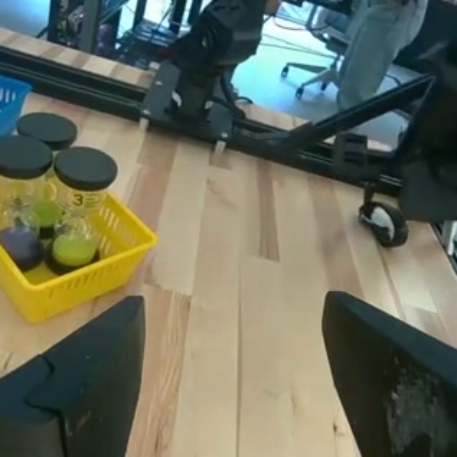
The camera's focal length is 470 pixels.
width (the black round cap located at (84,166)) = 4.5 centimeters
